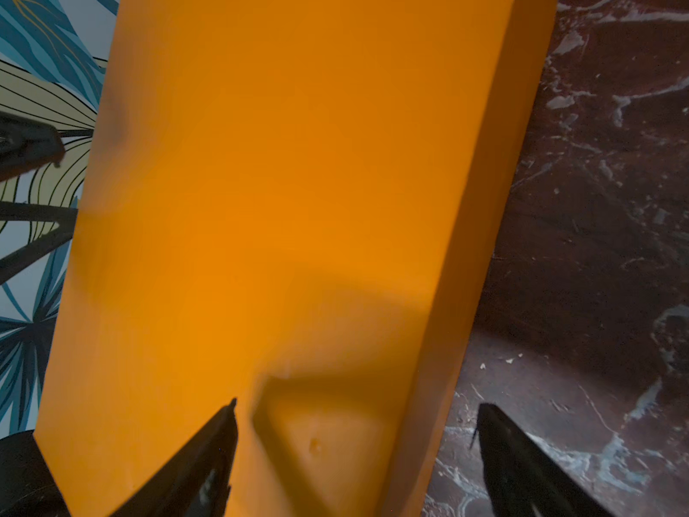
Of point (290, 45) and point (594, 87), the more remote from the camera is point (594, 87).
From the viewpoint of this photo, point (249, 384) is 10.5 cm away.
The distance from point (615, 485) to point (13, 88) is 67.4 cm.
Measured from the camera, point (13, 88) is 38.2 cm away.
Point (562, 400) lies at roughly 15.1 cm from the camera.
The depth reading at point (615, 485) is 13.8 cm.
